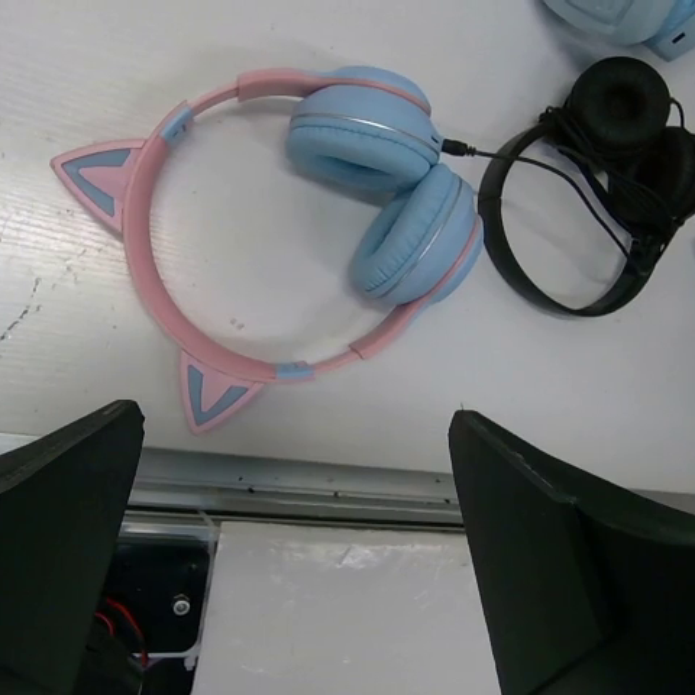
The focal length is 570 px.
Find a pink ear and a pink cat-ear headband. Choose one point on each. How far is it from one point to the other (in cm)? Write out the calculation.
Pink ear: at (94, 173), depth: about 30.4 cm
Pink cat-ear headband: at (362, 131), depth: about 30.1 cm
Gap in the image plane: about 14.5 cm
Depth gap = 30.4 - 30.1 = 0.3 cm
Distance = sqrt(gap in the image plane^2 + depth gap^2) = sqrt(14.5^2 + 0.3^2) = 14.5 cm
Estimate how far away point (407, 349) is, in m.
0.398
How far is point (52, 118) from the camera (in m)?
0.316
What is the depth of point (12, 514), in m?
0.089
